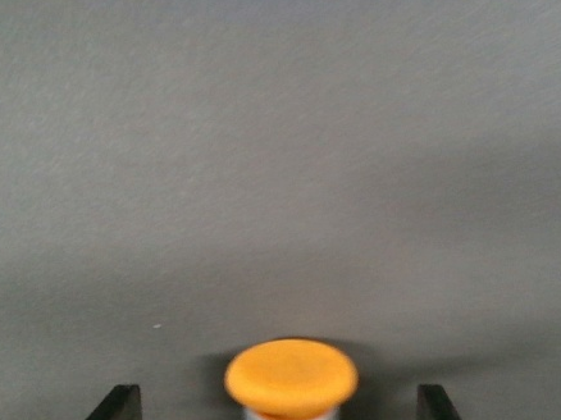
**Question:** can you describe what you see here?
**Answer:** it's a close view of a plain grey surface with soft shadows on it. a round, bright orange-topped object with a pale part beneath sits near the bottom, between two dark gripper tips. there's also a tiny light speck on the surface off to the left.

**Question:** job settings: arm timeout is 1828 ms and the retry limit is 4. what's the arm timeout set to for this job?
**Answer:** 1828 ms

**Question:** Range to the yellow-orange cap seen at (290, 402)? No need to be exact.
**Answer:** 14 centimetres.

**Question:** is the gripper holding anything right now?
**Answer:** it's hard to be sure, but the round orange-topped object sits between the two dark tips with a visible gap on each side, so it doesn't look gripped.

**Question:** Say the depth of the spot at (544, 300). No need to be exact.
**Answer:** 16 centimetres.

**Question:** The yellow-orange cap seen at (290, 402) and the spot at (186, 327): distance? No need to be exact.
**Answer:** 5 centimetres.

**Question:** How far is the spot at (333, 245) from where the picture was taken? No need to be exact.
**Answer:** 16 centimetres.

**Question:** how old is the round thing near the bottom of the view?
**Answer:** i can't tell its age from a photo.

